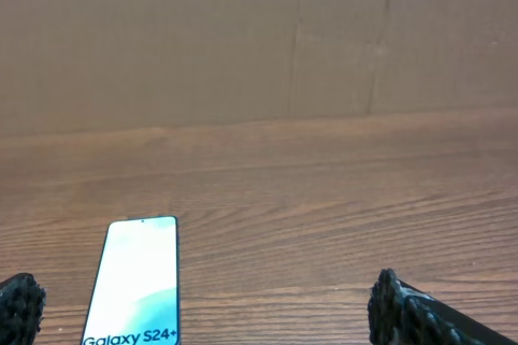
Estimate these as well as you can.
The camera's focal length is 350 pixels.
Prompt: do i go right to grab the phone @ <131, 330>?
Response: No.

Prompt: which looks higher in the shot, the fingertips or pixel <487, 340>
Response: The fingertips.

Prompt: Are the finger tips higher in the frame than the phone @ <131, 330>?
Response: Yes.

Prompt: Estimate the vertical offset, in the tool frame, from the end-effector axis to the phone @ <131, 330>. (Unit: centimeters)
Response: Down: 15.7cm.

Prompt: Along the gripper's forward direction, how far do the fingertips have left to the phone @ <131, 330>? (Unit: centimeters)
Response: Around 11.5cm.

